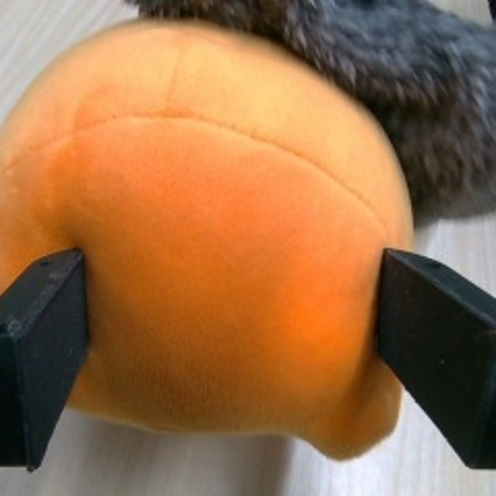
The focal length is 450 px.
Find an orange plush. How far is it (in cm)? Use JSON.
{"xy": [187, 160], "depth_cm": 8.5}
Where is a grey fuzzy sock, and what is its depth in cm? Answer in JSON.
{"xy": [470, 87], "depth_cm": 10.7}
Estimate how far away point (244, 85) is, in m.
0.088
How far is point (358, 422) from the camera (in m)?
0.098
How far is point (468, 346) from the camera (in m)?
0.070
